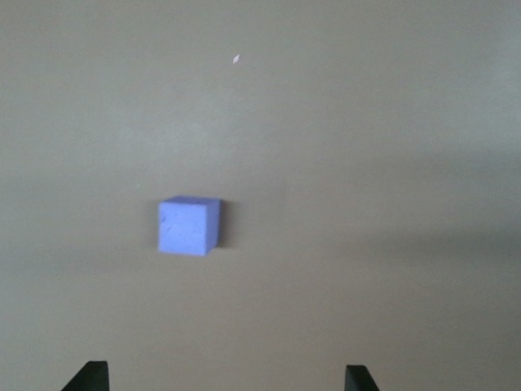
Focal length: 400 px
Q1. sideways and vertical correction to aim the gripper at the purple block?
A1. 66 mm to the left / 53 mm up

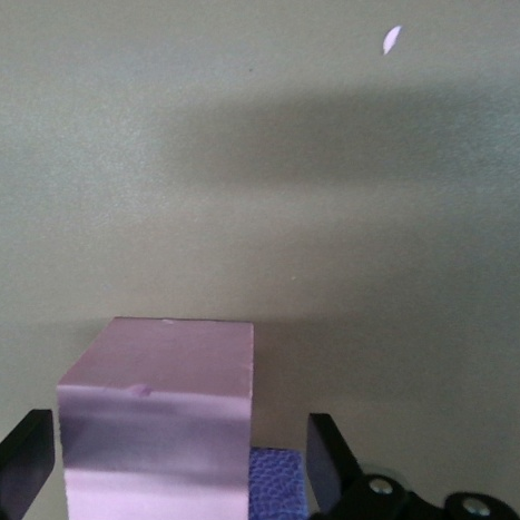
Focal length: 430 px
Q2. sideways and vertical correction to aim the gripper at the pink block?
A2. 6 mm to the left / 26 mm up

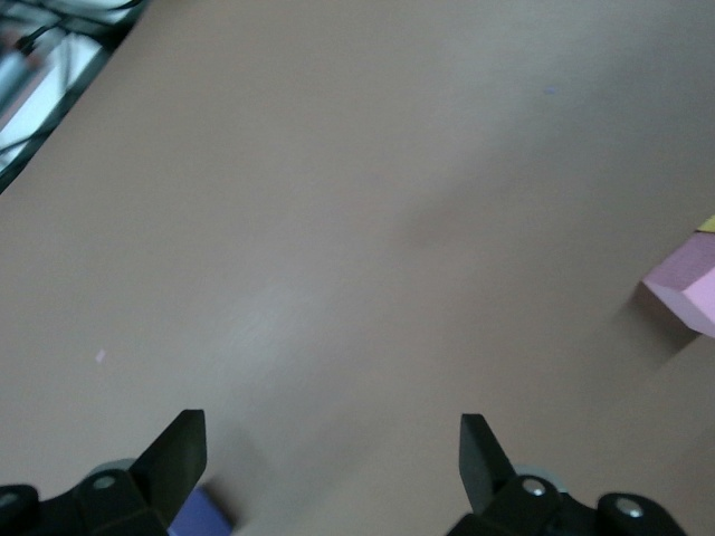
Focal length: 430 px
Q3. sideways and vertical correction to aim the gripper at the purple block seen at x=684, y=281?
A3. 259 mm to the right / 40 mm up

